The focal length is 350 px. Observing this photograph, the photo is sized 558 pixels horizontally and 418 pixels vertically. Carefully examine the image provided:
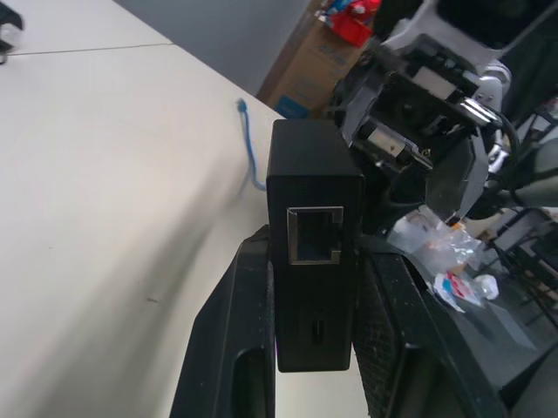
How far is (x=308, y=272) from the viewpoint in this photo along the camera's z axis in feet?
0.258

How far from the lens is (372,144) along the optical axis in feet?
0.567

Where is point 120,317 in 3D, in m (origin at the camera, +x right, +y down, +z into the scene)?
(-0.084, 0.057, 0.182)

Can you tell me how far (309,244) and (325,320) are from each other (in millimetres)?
21

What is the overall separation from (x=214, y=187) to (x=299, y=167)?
259mm

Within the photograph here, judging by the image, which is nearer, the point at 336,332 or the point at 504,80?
the point at 336,332

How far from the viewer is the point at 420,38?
0.149 m

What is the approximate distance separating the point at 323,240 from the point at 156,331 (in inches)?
5.82

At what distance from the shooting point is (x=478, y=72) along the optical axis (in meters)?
0.151

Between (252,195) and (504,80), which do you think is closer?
(504,80)

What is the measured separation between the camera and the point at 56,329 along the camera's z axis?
160mm

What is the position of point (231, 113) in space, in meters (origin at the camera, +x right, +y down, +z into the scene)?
(-0.067, -0.137, 0.487)

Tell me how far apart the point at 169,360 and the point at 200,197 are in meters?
0.152

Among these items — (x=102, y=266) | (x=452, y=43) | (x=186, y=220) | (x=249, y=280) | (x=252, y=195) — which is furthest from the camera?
(x=252, y=195)

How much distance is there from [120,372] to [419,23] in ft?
0.692

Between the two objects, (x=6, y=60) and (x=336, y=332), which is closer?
(x=336, y=332)

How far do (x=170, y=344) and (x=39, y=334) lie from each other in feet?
0.202

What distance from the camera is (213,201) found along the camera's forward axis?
1.009ft

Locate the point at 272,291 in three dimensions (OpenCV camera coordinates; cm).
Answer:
(-0.1, 1.7, 7.2)

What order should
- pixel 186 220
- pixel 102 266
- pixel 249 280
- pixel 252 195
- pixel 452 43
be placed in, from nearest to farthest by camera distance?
pixel 249 280 → pixel 452 43 → pixel 102 266 → pixel 186 220 → pixel 252 195

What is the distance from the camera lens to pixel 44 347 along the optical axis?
0.153 meters

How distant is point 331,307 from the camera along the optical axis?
0.082 m

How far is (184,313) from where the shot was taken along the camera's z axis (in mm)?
206
